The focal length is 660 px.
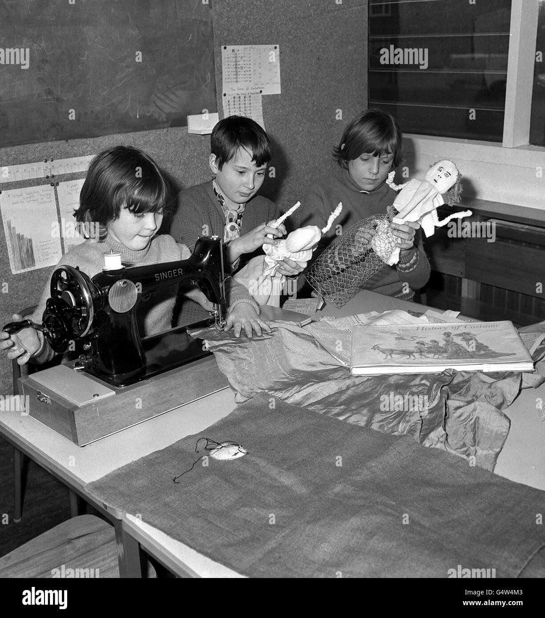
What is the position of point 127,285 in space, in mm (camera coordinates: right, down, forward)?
(-265, -43, 1196)

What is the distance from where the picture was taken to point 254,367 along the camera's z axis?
4.25 feet

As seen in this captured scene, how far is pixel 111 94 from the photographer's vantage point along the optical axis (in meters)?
2.05

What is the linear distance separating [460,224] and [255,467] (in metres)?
1.90

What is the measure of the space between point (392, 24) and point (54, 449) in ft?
8.51

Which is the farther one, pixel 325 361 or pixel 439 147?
pixel 439 147

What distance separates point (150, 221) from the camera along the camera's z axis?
4.92ft

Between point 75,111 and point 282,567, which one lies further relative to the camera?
point 75,111

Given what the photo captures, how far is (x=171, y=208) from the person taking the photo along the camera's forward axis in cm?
201

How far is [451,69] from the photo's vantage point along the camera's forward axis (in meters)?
2.97

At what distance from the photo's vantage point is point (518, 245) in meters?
2.44

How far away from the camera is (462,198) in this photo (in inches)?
111

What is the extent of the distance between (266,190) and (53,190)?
3.02ft

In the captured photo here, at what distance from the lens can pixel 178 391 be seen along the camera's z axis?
123 cm

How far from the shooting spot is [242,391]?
1.26 meters

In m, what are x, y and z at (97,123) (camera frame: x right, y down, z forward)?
(-0.54, -0.57, 2.03)

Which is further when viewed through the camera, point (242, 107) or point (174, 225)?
point (242, 107)

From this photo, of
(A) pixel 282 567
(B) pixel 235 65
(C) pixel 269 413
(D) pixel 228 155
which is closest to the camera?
(A) pixel 282 567

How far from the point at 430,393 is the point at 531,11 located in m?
2.12

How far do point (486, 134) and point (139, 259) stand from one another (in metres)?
1.90

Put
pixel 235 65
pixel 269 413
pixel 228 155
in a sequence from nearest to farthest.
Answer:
pixel 269 413, pixel 228 155, pixel 235 65

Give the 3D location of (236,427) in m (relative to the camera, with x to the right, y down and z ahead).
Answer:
(-0.06, 0.21, 1.14)

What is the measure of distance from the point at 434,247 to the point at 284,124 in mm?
795
